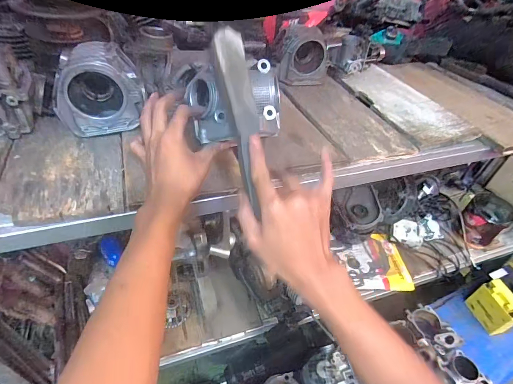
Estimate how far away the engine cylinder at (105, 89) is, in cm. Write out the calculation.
Opposite edges: (97, 41), (97, 136)
Real size ≈ 15.2 cm
Size in pixels = 136 − 41 = 95 px
Focal length ≈ 310 px
Depth = focal length × real size ÷ size in pixels = 310 × 15.2 ÷ 95 = 49.6 cm
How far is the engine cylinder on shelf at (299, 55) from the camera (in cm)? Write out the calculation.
Opposite edges: (302, 25), (302, 85)
Real size ≈ 14.3 cm
Size in pixels = 85 − 25 = 60 px
Depth = focal length × real size ÷ size in pixels = 310 × 14.3 ÷ 60 = 73.9 cm
